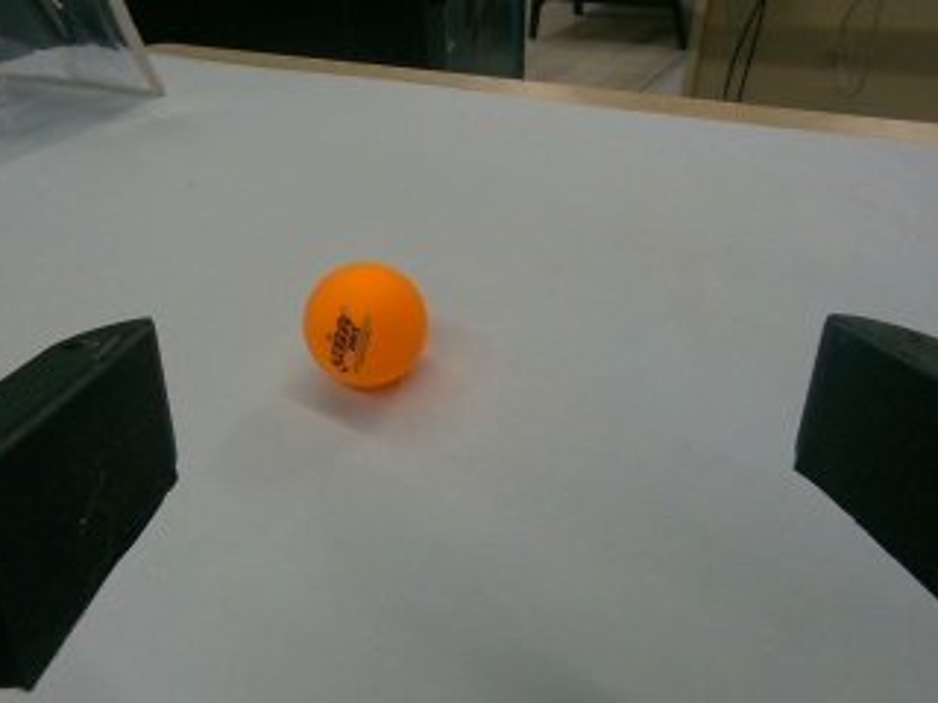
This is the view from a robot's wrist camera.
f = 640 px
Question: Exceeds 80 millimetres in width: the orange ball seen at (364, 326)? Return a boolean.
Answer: false

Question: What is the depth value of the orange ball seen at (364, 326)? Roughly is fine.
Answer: 0.19 metres

